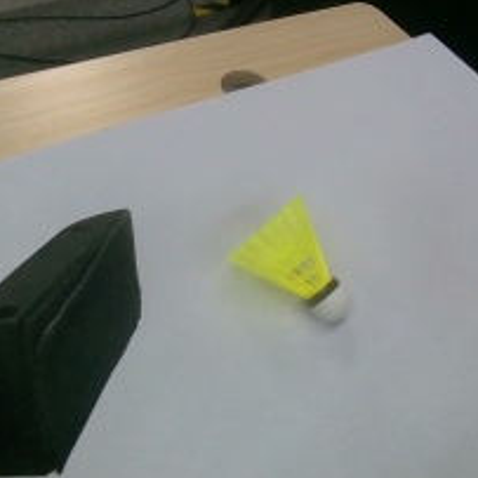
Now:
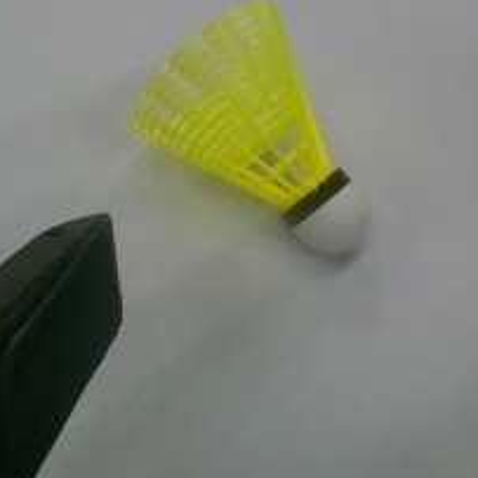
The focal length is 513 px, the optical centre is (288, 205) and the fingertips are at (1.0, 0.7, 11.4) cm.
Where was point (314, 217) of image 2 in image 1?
[321, 303]
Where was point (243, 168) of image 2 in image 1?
[281, 277]
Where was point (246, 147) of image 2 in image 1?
[285, 266]
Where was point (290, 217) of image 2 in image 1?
[308, 303]
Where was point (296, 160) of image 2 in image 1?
[312, 274]
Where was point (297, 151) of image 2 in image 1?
[313, 270]
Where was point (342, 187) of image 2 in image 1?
[336, 287]
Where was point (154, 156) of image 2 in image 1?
[234, 270]
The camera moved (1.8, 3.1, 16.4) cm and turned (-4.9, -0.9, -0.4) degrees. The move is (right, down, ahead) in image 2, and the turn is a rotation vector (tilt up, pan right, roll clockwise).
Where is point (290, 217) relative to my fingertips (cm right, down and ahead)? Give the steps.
Same point in image 1: (308, 303)
Lens distortion: small
With the camera's turn undone = (308, 303) rotated by (4.9, 0.9, 0.4) degrees = (315, 258)
Disparity in y = 258 - 217 = 41 px
Pixels from centre = 258 - 205 = 53 px
Depth = (focal length × move down - pixels from centre × move ahead) / disparity = (513 × 3.1 - 53 × 16.4) / 41 = (1590.3 - 869.2) / 41 = 721.1 / 41 = 17.6 cm
Right of the camera = (x - centre x) × depth / focal length = (290 - 288) × 17.6 / 513 = 0.1 cm
Down from the camera = (y - centre y) × depth / focal length = (217 - 205) × 17.6 / 513 = 0.4 cm
From the fingertips = (right, down, depth) - fingertips = (0.1, 0.4, 17.6) - (1.0, 0.7, 11.4) = (-0.9, -0.3, 6.2) cm
Is that point where the fingertips would close? no
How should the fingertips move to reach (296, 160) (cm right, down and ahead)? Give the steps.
Same point in image 1: (312, 274)
Lens distortion: small
With the camera's turn undone = (312, 274) rotated by (4.9, 0.9, 0.4) degrees = (320, 230)
Disparity in y = 230 - 160 = 70 px
Pixels from centre = 230 - 205 = 25 px
Depth = (focal length × move down - pixels from centre × move ahead) / disparity = (513 × 3.1 - 25 × 16.4) / 70 = (1590.3 - 410) / 70 = 1180.3 / 70 = 16.9 cm
Right of the camera = (x - centre x) × depth / focal length = (296 - 288) × 16.9 / 513 = 0.3 cm
Down from the camera = (y - centre y) × depth / focal length = (160 - 205) × 16.9 / 513 = -1.5 cm
From the fingertips = (right, down, depth) - fingertips = (0.3, -1.5, 16.9) - (1.0, 0.7, 11.4) = (-0.7, -2.2, 5.5) cm
Is that point where the fingertips would close? no
